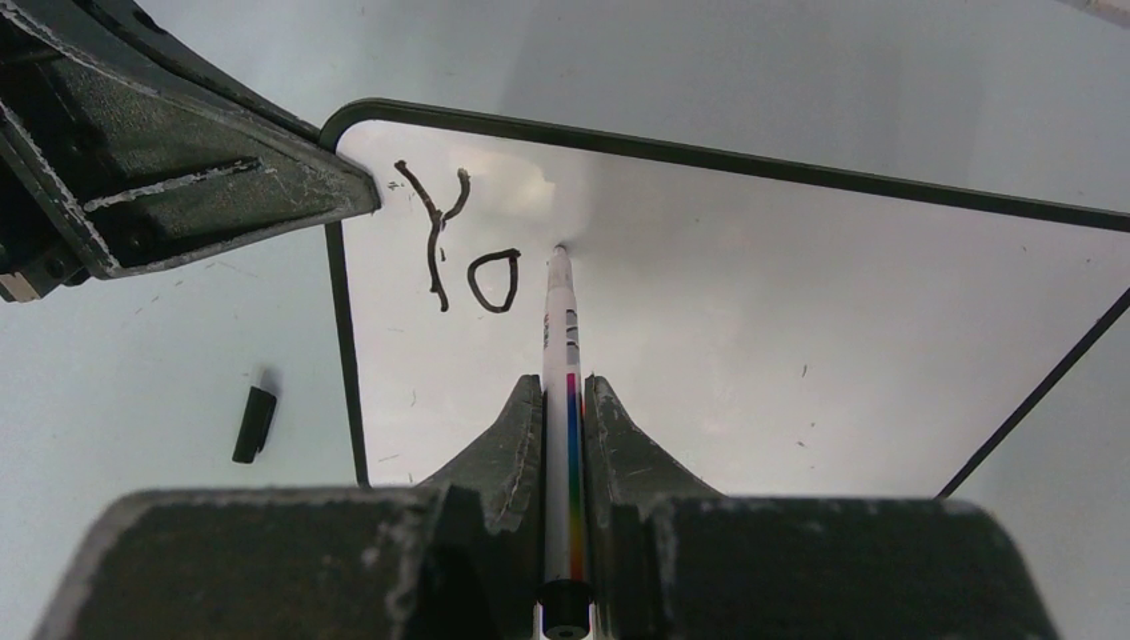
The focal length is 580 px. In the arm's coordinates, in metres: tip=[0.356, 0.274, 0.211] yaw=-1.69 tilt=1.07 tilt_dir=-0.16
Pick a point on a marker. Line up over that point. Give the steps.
Marker: at (560, 334)
Where the gripper would land: (567, 388)
Gap right in the picture ≈ -0.001 m
Gap up in the picture ≈ 0.016 m
Picture right, in the arm's axes = (cos(yaw), sin(yaw)) = (cos(-1.69), sin(-1.69)) = (-0.119, -0.993)
Picture up, in the arm's axes = (-sin(yaw), cos(yaw)) = (0.993, -0.119)
Move = gap right · picture right + gap up · picture up = -0.001 · (-0.119, -0.993) + 0.016 · (0.993, -0.119) = (0.016, -0.001) m
Goal = tip + move = (0.356, 0.274) + (0.016, -0.001) = (0.372, 0.273) m
Length of the move = √(0.016² + (-0.001)²) = 0.016 m
Lined up to begin with (within 0.02 m)? 0.016 < 0.02, so yes
